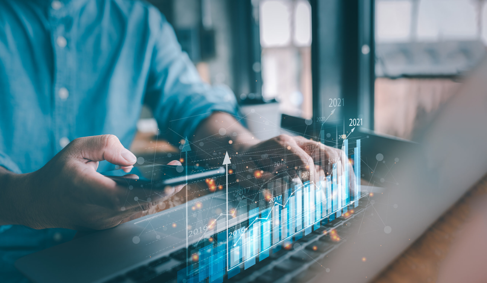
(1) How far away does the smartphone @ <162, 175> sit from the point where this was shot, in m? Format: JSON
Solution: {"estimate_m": 0.301}
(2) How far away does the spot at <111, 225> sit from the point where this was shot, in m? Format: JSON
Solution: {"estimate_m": 0.319}
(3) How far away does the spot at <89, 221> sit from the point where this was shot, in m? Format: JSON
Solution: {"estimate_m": 0.307}
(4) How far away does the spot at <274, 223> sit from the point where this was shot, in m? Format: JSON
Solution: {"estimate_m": 0.402}
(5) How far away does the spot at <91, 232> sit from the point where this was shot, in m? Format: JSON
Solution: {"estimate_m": 0.321}
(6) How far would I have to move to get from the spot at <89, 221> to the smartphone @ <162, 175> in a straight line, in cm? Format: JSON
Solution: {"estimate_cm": 8.9}
